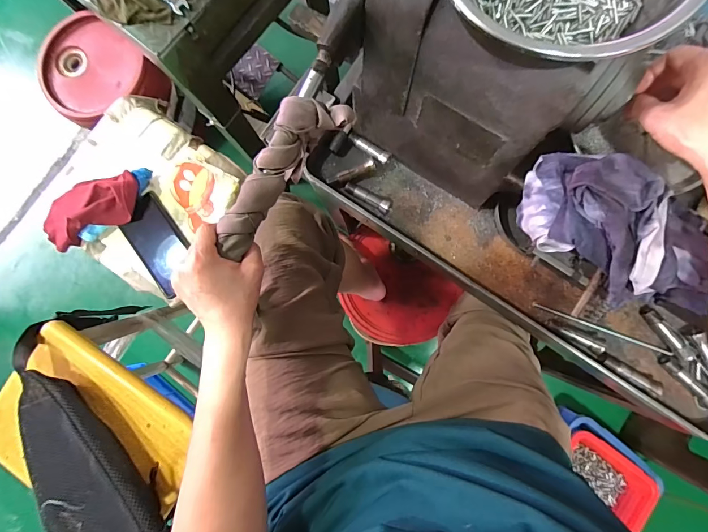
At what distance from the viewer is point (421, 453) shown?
1.120 ft

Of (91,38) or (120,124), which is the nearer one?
(120,124)

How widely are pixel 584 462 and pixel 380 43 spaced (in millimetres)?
1169

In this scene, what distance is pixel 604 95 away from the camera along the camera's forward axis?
0.31 meters

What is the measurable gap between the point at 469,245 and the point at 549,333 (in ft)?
0.53

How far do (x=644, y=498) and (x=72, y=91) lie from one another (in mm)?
1831

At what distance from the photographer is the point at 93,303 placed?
4.402 ft

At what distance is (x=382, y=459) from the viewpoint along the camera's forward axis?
1.123 feet

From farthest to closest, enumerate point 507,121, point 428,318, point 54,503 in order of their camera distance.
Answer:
point 428,318
point 54,503
point 507,121

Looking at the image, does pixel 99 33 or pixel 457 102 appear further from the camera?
pixel 99 33

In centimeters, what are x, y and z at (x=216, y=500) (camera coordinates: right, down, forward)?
(-10.6, 17.9, 28.9)

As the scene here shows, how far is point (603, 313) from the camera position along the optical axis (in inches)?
21.01

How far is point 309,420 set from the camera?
0.40 metres

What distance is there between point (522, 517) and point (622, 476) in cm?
105.4

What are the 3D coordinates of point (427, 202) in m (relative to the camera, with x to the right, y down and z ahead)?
(0.112, -0.096, 0.576)

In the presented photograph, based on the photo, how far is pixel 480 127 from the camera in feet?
1.30

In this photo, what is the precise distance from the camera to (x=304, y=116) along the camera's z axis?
353mm

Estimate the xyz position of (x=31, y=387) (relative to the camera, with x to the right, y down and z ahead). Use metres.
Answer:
(-0.445, 0.168, 0.519)

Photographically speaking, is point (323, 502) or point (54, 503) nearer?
point (323, 502)

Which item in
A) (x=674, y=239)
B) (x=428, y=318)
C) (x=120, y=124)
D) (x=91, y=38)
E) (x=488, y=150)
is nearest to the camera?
(x=674, y=239)

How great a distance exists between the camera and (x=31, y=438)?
1.693 ft

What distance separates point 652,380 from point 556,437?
18.9cm

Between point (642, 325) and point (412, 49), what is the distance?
486 mm
